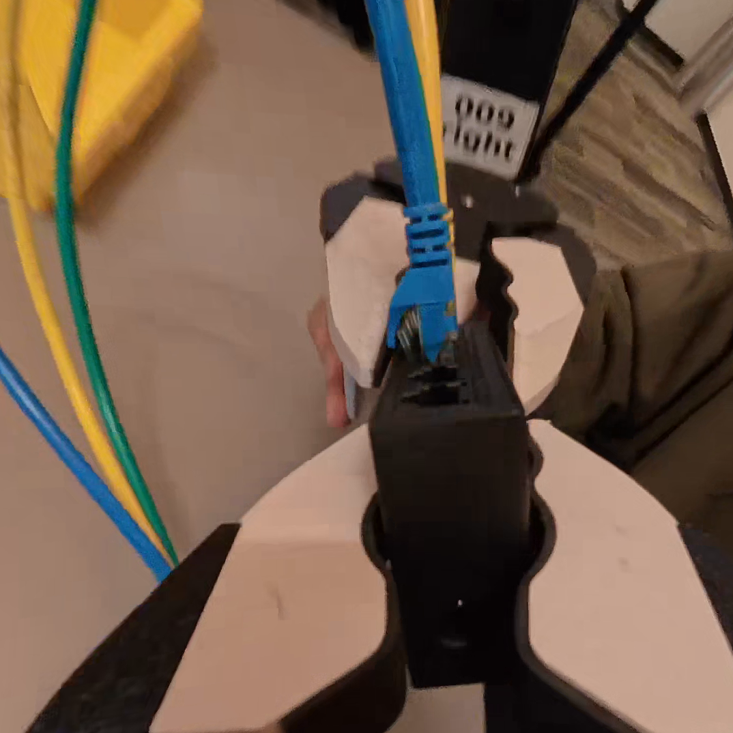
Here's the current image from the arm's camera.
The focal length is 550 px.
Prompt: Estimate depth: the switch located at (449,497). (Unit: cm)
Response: 8.2

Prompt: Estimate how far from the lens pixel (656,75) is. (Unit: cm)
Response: 349.2

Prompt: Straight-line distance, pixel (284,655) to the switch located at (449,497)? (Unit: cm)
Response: 3.2

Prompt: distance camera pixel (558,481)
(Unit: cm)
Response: 9.6

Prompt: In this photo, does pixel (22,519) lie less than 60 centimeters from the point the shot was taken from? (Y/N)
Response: Y

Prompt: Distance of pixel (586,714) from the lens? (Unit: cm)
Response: 5.6

